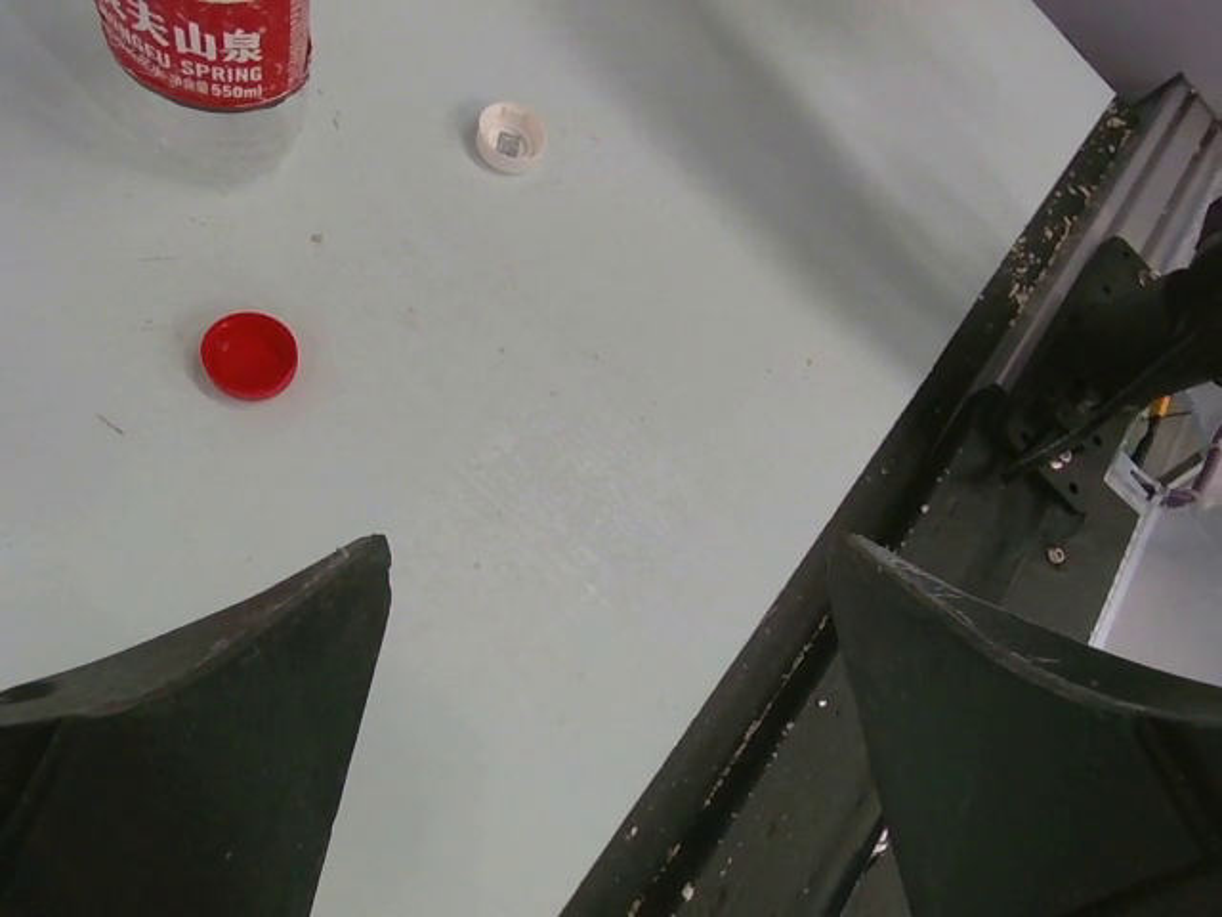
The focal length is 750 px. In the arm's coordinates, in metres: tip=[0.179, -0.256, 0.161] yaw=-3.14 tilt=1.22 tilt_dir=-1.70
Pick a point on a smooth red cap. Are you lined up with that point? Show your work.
Smooth red cap: at (249, 352)
Where the gripper would land if it went straight down: (475, 626)
Offset right in the image ≈ -0.092 m
Offset up in the image ≈ 0.095 m
Image right, in the arm's axes = (cos(yaw), sin(yaw)) = (cos(-3.14), sin(-3.14)) = (-1.000, -0.002)
Image up, in the arm's axes = (-sin(yaw), cos(yaw)) = (0.002, -1.000)
Move = offset right · image right + offset up · image up = -0.092 · (-1.000, -0.002) + 0.095 · (0.002, -1.000) = (0.092, -0.095) m
Target = tip + move = (0.179, -0.256) + (0.092, -0.095) = (0.271, -0.351) m
Distance to move = √(0.092² + (-0.095)²) = 0.132 m
Lined up (within 0.02 m)? 0.132 ≥ 0.02, so no
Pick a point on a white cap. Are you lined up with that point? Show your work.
White cap: at (510, 138)
Where the gripper would land if it went straight down: (475, 626)
Offset right in the image ≈ 0.001 m
Offset up in the image ≈ 0.220 m
Image right, in the arm's axes = (cos(yaw), sin(yaw)) = (cos(-3.14), sin(-3.14)) = (-1.000, -0.002)
Image up, in the arm's axes = (-sin(yaw), cos(yaw)) = (0.002, -1.000)
Move = offset right · image right + offset up · image up = 0.001 · (-1.000, -0.002) + 0.220 · (0.002, -1.000) = (-0.001, -0.220) m
Target = tip + move = (0.179, -0.256) + (-0.001, -0.220) = (0.178, -0.476) m
Distance to move = √((-0.001)² + (-0.220)²) = 0.220 m
Lined up (within 0.02 m)? 0.220 ≥ 0.02, so no
